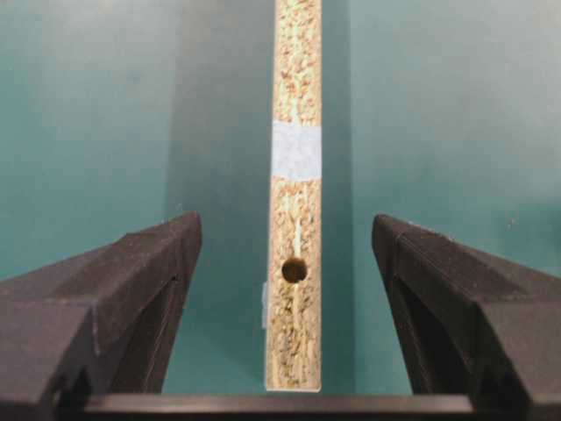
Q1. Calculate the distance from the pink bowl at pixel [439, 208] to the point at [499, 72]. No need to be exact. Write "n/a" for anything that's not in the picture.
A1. n/a

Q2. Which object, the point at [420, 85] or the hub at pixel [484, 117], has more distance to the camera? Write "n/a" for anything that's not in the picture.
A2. n/a

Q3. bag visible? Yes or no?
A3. No.

